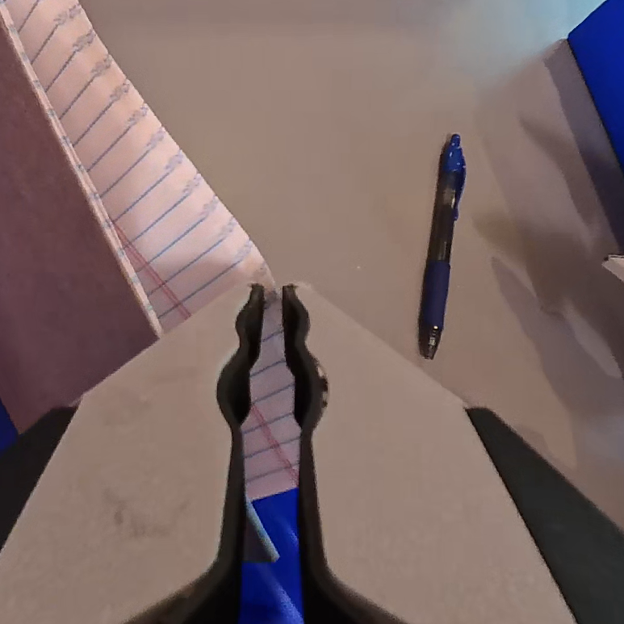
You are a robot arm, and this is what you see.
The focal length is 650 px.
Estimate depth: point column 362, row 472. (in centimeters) roughly 8.4 centimeters
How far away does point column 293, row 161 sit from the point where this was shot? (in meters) roughly 0.333 meters
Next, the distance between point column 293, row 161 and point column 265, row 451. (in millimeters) roughly 206 millimeters
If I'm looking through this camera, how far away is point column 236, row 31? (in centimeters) roughly 33.8 centimeters
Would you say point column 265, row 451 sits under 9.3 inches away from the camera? yes
